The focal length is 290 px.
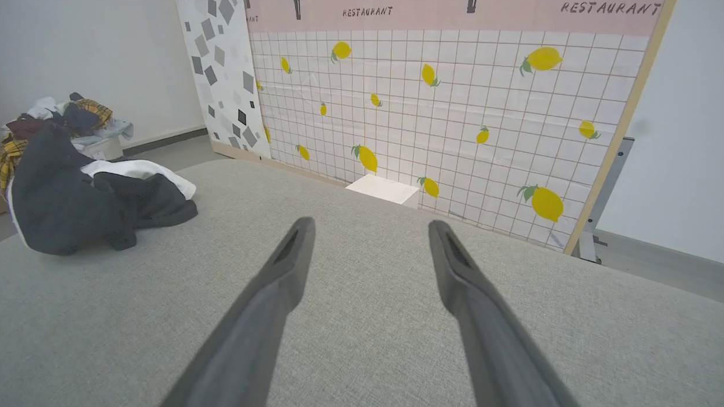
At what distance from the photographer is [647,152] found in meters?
0.707

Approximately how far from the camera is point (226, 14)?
3.670 ft

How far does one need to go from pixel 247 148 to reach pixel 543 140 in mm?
1269

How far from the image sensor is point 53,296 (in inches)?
11.57

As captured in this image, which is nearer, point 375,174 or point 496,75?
point 496,75

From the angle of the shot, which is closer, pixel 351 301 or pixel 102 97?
pixel 351 301

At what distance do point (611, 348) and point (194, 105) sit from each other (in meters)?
2.221

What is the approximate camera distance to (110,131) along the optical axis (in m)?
1.206

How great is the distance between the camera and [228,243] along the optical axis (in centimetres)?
36.3

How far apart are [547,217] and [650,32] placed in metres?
0.441

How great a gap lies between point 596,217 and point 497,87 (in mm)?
493

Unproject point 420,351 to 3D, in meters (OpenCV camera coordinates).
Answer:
(0.047, 0.120, 0.234)

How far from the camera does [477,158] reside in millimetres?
804

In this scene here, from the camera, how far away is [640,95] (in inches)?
21.93

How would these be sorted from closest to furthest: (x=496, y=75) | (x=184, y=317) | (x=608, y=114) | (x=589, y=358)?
1. (x=589, y=358)
2. (x=184, y=317)
3. (x=608, y=114)
4. (x=496, y=75)

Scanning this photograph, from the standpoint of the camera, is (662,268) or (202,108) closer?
(662,268)

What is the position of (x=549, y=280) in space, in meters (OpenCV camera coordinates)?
(0.200, 0.082, 0.306)

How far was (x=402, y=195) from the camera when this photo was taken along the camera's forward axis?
35.80 inches

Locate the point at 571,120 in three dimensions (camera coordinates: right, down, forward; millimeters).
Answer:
(475, -188, 643)

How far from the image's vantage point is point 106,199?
1.023ft

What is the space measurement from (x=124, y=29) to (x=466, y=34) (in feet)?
5.831

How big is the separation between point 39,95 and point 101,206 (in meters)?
1.661

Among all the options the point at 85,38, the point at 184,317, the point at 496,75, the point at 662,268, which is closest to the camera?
the point at 184,317
